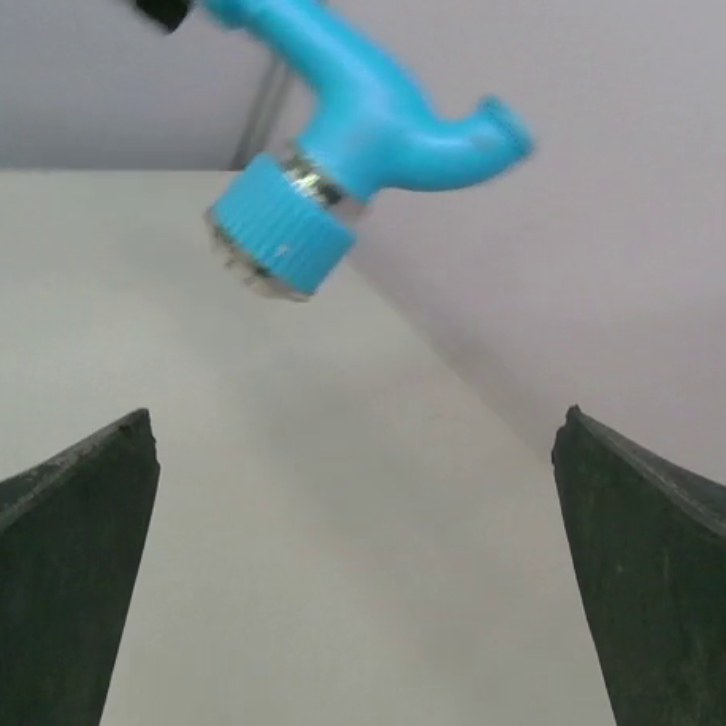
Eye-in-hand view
How much further along its pointing direction must the tool tip go to reach the level of the ribbed blue knob? No need to be exact.
around 6 centimetres
which way to nudge the arm for the ribbed blue knob, left or right
left
